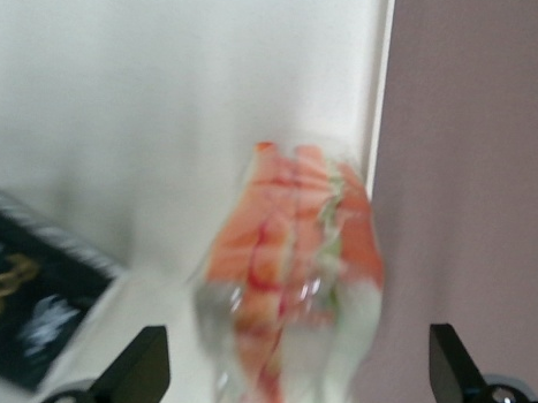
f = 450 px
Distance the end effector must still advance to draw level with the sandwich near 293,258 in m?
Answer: 0.009m
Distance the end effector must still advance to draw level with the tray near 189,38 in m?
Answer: 0.070m
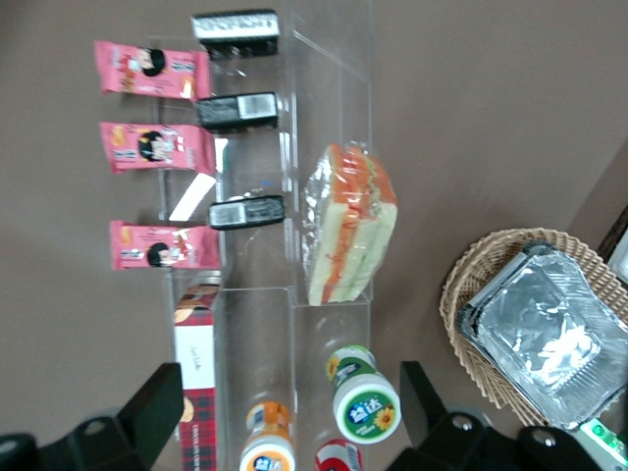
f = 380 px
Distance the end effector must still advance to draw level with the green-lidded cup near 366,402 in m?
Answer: 0.137m
